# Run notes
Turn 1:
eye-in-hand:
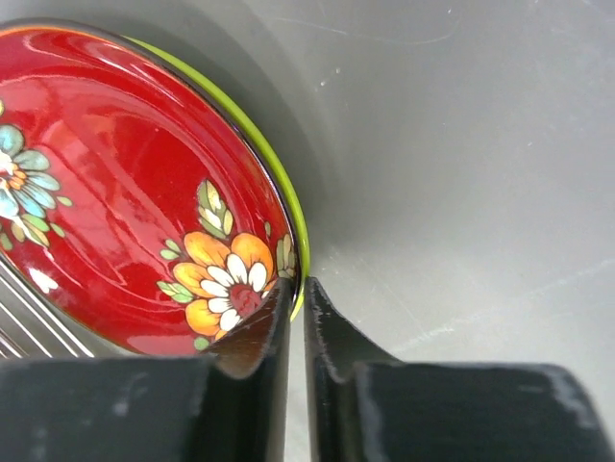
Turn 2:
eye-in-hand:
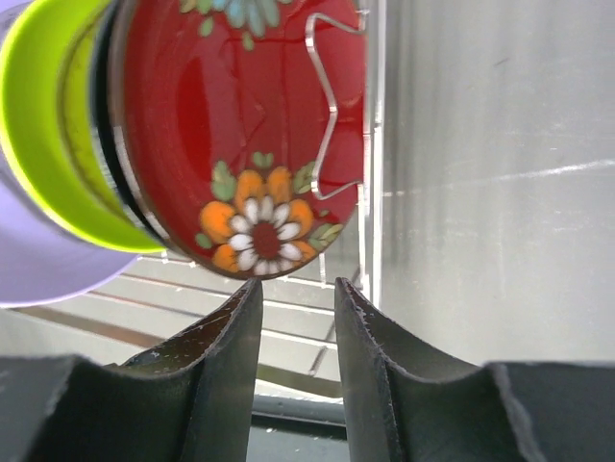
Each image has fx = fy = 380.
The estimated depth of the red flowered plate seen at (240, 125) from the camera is 7 inches.
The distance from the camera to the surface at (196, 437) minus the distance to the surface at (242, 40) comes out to -4 inches.
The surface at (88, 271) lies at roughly 10 inches from the camera.
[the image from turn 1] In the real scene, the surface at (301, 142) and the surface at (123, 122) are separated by 3 inches, point to point.
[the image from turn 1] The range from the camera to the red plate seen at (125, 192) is 6 inches.
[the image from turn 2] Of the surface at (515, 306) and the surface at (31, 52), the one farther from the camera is the surface at (515, 306).
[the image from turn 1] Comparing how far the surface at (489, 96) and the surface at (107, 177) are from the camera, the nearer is the surface at (489, 96).
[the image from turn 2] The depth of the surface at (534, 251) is 9 inches.
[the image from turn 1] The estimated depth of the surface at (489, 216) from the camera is 5 inches.
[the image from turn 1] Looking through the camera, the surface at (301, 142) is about 5 inches away.
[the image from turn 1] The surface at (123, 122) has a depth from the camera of 6 inches.
